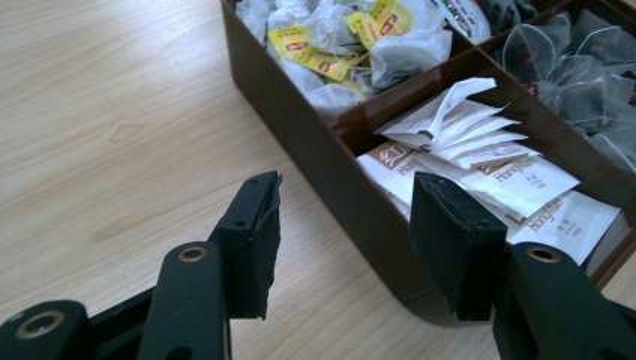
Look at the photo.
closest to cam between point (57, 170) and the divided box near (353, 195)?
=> the divided box near (353, 195)
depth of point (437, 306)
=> 15.2 centimeters
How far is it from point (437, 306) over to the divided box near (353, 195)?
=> 6.5 centimeters
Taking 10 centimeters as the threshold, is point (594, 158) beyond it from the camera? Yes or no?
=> yes
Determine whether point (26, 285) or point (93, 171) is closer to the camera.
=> point (26, 285)
